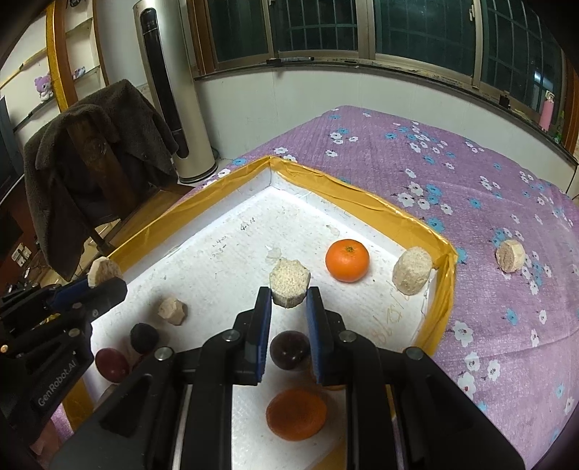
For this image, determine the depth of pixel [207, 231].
About 21.8 cm
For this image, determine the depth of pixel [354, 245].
About 16.3 cm
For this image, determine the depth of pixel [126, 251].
About 16.3 cm
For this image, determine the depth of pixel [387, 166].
About 29.0 cm
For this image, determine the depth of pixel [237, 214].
About 23.1 cm
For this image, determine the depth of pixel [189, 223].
About 20.5 cm
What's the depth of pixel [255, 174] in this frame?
About 23.6 cm
